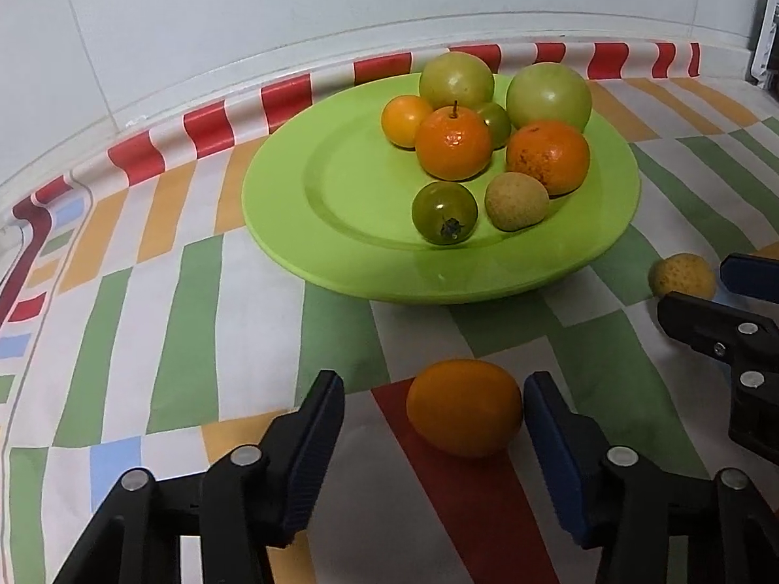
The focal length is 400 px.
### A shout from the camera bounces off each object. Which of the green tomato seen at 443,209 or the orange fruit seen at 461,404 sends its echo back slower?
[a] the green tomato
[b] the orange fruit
[a] the green tomato

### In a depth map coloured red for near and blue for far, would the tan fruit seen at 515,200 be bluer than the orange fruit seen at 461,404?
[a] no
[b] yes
[b] yes

